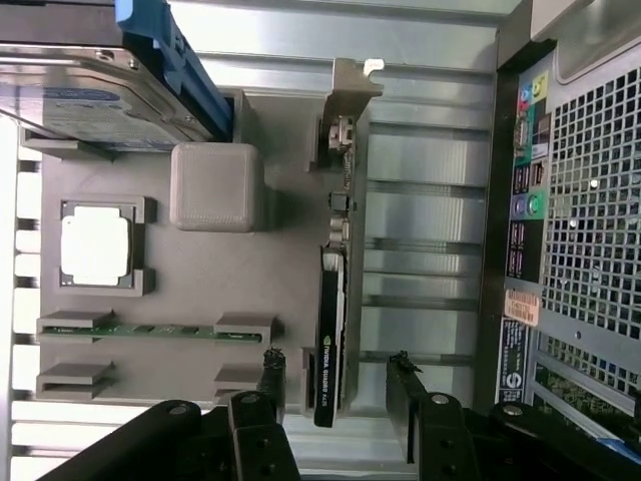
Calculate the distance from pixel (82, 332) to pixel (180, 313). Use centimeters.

approx 5.9 centimeters

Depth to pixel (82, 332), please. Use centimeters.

Maybe 24.4 centimeters.

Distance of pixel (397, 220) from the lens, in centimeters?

About 27.6 centimeters from the camera.

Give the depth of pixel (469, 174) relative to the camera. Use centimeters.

Pixel (469, 174) sits about 27.4 centimeters away.

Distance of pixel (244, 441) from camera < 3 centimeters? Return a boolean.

False

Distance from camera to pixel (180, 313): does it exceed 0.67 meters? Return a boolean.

False

